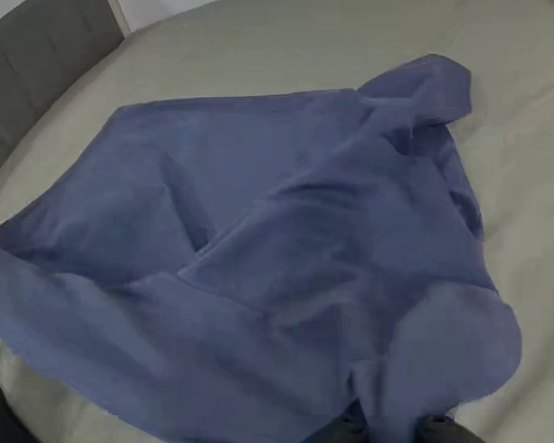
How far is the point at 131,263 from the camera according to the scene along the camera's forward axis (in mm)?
312

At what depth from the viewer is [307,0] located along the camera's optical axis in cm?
74.1

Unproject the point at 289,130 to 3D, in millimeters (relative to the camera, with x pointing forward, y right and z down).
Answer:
(351, 10, -94)

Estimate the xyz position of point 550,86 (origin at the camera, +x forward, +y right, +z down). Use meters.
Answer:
(0.318, 0.328, -0.190)

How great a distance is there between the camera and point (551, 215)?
0.708ft

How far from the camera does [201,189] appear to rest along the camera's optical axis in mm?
341

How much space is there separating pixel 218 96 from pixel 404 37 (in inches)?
11.64

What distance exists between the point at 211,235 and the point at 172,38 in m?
0.79

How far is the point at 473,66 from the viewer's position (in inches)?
14.86

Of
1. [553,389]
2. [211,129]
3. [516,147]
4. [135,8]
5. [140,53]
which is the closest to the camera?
[553,389]

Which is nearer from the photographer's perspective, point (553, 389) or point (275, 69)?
point (553, 389)

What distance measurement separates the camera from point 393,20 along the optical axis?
0.53m

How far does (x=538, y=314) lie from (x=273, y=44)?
58.0 cm

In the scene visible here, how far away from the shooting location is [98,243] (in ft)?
1.15

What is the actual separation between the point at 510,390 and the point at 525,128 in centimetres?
27.1

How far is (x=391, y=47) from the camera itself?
0.46 meters

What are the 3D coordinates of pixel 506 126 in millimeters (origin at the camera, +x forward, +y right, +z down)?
(292, 229, -108)

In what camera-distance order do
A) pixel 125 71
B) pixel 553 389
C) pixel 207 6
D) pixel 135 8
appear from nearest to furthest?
pixel 553 389 → pixel 125 71 → pixel 207 6 → pixel 135 8

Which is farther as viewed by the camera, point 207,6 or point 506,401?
point 207,6

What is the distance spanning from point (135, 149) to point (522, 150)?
1.514 feet

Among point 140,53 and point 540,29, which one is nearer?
point 540,29

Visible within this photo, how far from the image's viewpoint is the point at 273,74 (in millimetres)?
483

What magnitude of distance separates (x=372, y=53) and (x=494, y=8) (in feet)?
1.15
